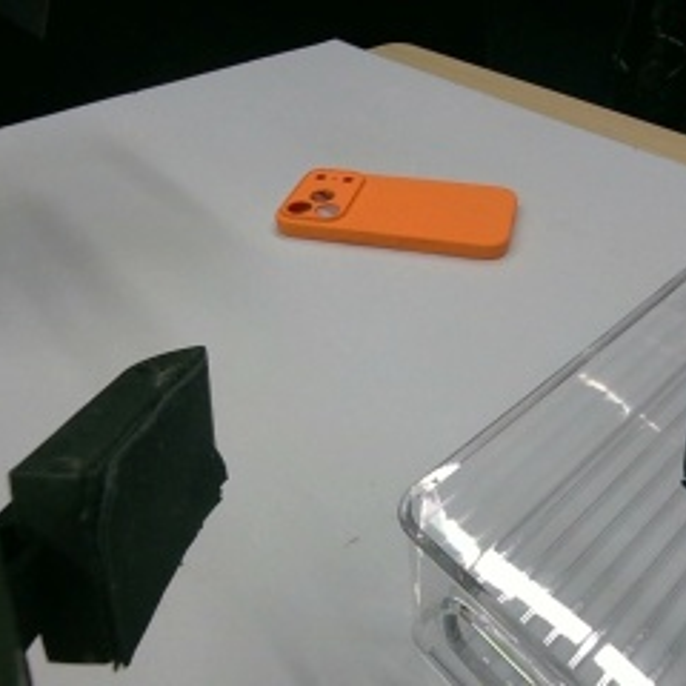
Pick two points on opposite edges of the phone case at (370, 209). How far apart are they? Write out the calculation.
Real span: about 15.1 cm
Opposite edges: (283, 200), (513, 225)
Span in pixels = sqrt((513 - 283)^2 + (225 - 200)^2) = 231 px
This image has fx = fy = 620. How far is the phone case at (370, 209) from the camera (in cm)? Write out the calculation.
Distance = focal length * real span / span in pixels = 620 * 15.1 / 231 = 40.5 cm
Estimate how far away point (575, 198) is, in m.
0.427
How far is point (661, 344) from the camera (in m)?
0.313
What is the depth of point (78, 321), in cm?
34.2
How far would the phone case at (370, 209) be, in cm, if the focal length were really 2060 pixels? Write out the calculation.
Distance = focal length * real span / span in pixels = 2060 * 15.1 / 231 = 134.7 cm
